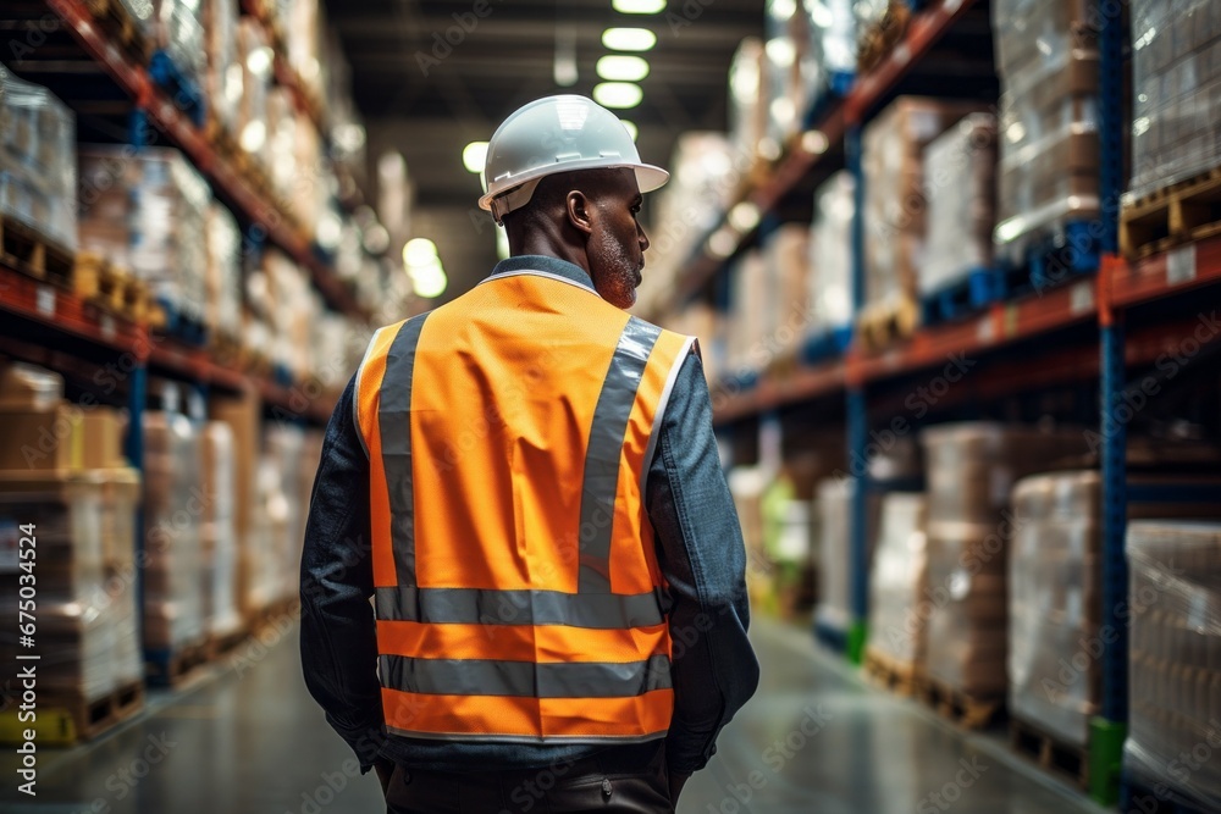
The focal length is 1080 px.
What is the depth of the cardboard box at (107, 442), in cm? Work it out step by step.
Edges: (102, 407), (102, 469)
Physical size ≈ 28.1 cm
Size in the image = 469 - 407 = 62 px
Depth = focal length · physical size / size in the image = 1080 · 28.1 / 62 = 489.5 cm
